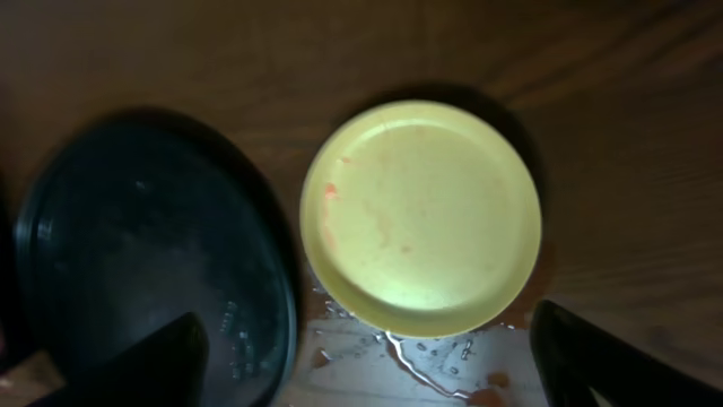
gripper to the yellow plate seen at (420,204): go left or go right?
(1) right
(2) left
1
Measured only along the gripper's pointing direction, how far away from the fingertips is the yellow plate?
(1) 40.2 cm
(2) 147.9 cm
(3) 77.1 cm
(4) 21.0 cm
4
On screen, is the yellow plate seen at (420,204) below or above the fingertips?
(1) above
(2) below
1
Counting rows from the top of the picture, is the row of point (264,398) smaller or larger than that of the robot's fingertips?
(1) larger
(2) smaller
1
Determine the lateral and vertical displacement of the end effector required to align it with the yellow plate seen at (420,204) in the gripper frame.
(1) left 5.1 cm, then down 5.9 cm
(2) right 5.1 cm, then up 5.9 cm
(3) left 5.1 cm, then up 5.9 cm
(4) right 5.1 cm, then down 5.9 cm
4
